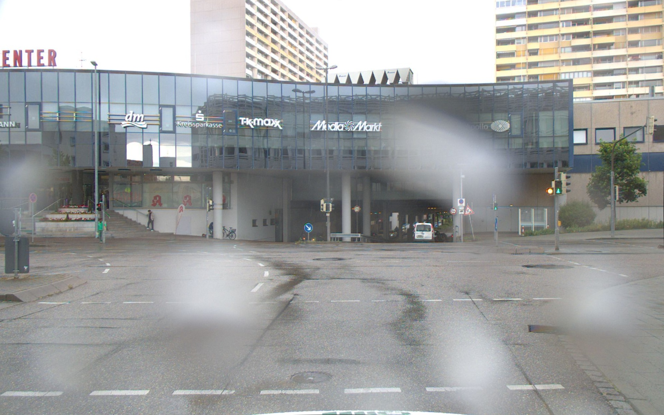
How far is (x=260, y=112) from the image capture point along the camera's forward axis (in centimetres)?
4585

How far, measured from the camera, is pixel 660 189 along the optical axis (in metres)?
50.7

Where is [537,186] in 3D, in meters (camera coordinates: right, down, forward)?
(19.24, -1.63, 53.65)

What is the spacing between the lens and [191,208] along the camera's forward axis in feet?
159

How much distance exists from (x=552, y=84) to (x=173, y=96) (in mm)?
30747

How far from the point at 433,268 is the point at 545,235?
1074 inches

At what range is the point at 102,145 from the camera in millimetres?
41749

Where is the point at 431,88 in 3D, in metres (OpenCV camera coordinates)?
(8.05, -9.46, 47.71)

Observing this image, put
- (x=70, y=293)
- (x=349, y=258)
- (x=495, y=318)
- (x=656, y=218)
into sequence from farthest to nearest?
(x=656, y=218)
(x=349, y=258)
(x=70, y=293)
(x=495, y=318)

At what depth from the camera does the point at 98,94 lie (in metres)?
41.9

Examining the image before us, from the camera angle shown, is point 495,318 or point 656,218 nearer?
point 495,318

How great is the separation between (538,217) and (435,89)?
53.4 ft

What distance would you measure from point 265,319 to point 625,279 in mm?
8286

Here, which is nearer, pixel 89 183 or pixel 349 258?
pixel 349 258

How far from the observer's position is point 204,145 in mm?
43675

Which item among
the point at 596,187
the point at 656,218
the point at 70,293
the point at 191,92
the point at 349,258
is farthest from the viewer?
the point at 656,218

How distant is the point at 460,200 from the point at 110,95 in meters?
28.4

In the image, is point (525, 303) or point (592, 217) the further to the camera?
point (592, 217)

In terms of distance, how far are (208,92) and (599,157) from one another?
33.4m

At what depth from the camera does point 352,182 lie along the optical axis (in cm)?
5897

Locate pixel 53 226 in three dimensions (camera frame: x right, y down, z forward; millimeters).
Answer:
(-21244, 1615, 41690)

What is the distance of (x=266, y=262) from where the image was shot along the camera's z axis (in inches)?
731

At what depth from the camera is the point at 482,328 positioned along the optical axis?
719 centimetres
